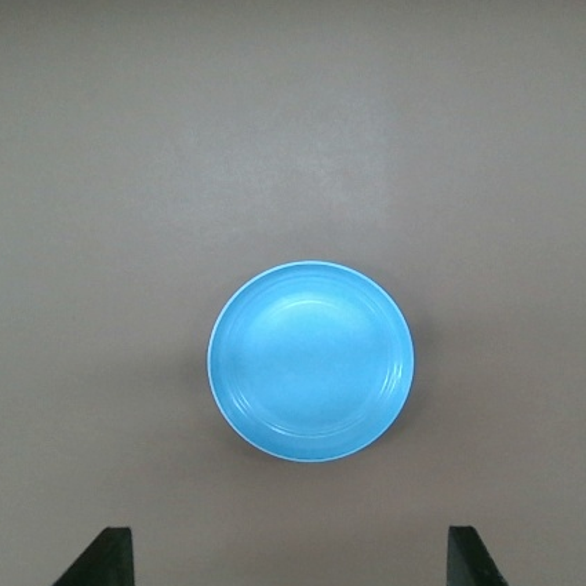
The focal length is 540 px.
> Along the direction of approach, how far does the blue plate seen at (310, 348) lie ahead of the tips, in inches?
about 14.5 inches
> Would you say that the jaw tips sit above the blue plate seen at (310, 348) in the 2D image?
no
